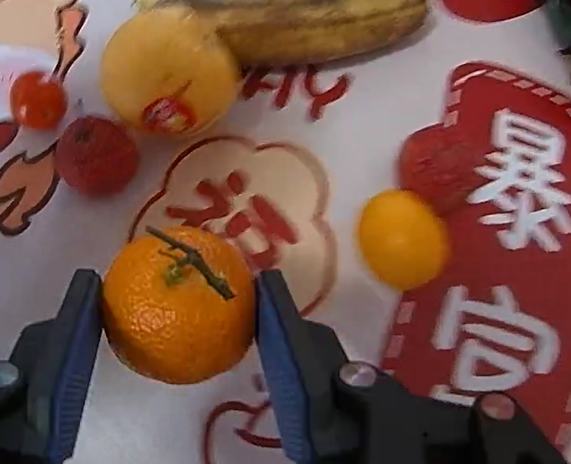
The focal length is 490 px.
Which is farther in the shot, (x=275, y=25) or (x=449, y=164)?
(x=275, y=25)

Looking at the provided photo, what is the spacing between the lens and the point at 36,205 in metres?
0.19

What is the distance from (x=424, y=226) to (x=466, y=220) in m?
0.04

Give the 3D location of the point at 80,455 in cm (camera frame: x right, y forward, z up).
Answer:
(-6.8, 15.1, -8.4)

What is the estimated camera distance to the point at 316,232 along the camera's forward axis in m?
0.19

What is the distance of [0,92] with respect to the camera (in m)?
0.21

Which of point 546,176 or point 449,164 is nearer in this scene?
point 449,164

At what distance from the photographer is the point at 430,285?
0.18m

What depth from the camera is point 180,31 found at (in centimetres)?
16.4

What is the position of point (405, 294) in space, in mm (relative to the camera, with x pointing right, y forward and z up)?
(46, 181, -25)

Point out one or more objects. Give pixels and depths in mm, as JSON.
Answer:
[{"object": "stem", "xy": [196, 258], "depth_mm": 109}, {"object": "spotted banana", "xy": [314, 19], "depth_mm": 196}, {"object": "large yellow fruit", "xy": [168, 79], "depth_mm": 162}, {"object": "red bumpy fruit", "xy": [97, 157], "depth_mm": 171}, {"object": "small orange fruit", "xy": [401, 238], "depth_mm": 163}]

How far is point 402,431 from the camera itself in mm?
74

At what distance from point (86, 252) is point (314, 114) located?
115 mm

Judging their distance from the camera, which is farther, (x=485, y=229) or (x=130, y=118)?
(x=485, y=229)

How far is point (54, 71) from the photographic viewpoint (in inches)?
8.56

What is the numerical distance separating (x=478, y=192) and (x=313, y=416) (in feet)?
0.49

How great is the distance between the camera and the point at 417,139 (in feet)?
0.59

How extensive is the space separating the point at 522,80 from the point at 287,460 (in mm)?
209
